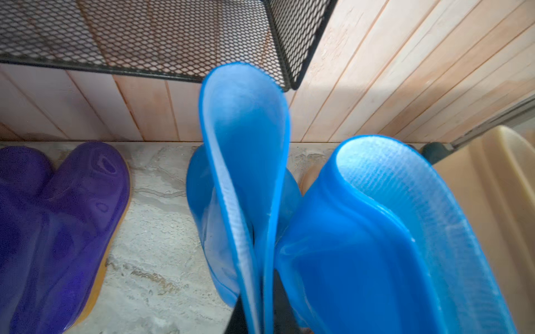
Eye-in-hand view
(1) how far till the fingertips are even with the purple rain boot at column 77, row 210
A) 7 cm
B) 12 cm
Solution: B) 12 cm
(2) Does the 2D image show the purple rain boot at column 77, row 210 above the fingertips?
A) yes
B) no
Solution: A) yes
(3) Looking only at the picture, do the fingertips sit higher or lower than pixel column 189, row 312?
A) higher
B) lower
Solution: A) higher
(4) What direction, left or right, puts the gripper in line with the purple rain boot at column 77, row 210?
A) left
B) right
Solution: A) left
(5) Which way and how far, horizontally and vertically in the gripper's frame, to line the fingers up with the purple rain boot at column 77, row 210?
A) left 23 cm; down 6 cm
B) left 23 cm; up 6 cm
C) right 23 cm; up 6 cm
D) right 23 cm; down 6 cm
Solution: A) left 23 cm; down 6 cm
